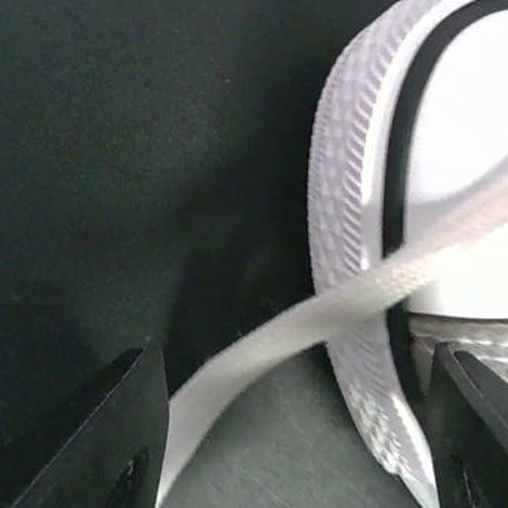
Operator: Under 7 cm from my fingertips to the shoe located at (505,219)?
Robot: Yes
